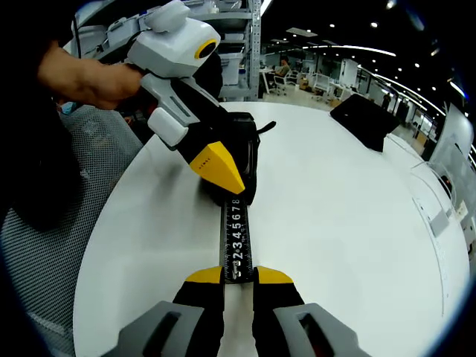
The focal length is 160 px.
the tape measure near (236, 263) observed depth	112 mm
the tape measure near (236, 263) physical width	23 mm
